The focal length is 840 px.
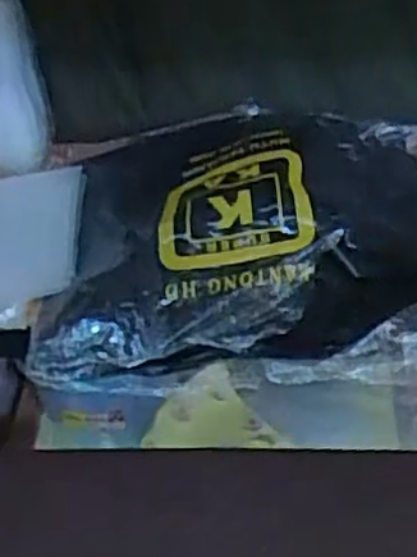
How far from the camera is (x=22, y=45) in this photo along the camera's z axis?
89.3 centimetres

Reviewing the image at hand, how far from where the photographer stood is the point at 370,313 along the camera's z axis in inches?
30.61

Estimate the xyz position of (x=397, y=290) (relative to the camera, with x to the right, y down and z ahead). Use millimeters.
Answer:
(182, 11, 797)

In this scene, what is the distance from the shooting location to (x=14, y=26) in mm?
883

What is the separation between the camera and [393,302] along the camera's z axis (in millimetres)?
787

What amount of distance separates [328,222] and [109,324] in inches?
9.10

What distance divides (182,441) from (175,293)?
1.234 ft

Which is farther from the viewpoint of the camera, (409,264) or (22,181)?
(22,181)

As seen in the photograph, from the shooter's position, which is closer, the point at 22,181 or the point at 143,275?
the point at 143,275

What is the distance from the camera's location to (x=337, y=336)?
75.5 cm

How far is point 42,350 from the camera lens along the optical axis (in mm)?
765

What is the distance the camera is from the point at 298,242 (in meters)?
0.79

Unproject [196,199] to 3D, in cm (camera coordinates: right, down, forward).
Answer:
(-1.2, -8.1, 84.7)

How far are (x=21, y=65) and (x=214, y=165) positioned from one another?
0.756 feet

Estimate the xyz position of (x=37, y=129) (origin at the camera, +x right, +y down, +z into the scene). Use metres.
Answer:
(-0.189, -0.165, 0.936)

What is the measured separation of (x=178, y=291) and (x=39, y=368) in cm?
14.3

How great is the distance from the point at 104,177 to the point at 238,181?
17.0cm

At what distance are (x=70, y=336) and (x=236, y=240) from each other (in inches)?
7.04

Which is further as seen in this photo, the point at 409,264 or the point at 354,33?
the point at 354,33

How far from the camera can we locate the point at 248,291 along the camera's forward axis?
30.46 inches

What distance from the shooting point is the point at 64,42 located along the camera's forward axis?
1001mm
